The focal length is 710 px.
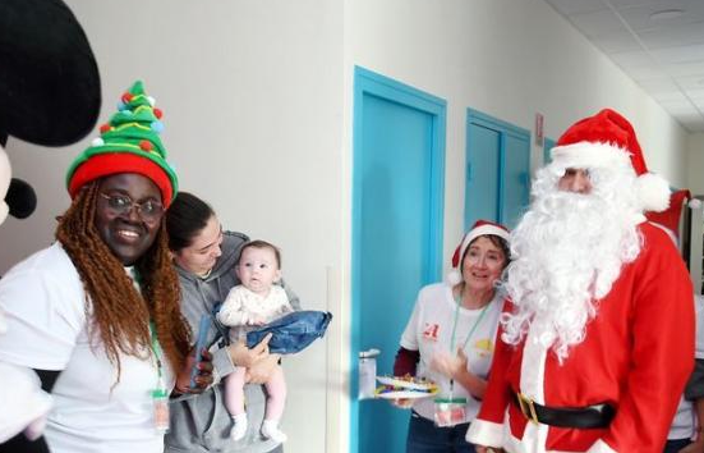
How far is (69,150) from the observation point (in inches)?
131

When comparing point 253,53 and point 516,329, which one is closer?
point 516,329

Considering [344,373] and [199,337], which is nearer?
[199,337]

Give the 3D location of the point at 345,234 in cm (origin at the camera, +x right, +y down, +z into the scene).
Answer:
(-3, 3, 290)

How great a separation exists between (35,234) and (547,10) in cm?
371

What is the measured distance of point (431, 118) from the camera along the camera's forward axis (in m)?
3.55

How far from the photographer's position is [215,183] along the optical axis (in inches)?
122

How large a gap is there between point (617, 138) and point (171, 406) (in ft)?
5.27

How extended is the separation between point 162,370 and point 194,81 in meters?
1.81

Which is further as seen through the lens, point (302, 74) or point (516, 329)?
point (302, 74)

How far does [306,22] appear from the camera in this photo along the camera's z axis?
293 centimetres

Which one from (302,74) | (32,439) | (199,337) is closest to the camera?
(32,439)

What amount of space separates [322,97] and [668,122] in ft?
26.1

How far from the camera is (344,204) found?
2878mm

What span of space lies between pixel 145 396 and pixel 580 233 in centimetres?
131

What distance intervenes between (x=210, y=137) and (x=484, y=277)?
1358mm

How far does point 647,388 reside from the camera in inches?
74.0

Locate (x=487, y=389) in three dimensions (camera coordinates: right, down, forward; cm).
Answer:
(43, 52, 227)

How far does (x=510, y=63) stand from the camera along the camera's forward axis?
4447 mm

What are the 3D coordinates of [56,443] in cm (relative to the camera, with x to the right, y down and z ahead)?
(-60, 44, 141)

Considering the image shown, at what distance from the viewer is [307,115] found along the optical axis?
293cm

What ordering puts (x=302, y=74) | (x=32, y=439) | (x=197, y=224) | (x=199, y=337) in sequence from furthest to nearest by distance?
(x=302, y=74) → (x=197, y=224) → (x=199, y=337) → (x=32, y=439)

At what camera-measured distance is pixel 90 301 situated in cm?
140
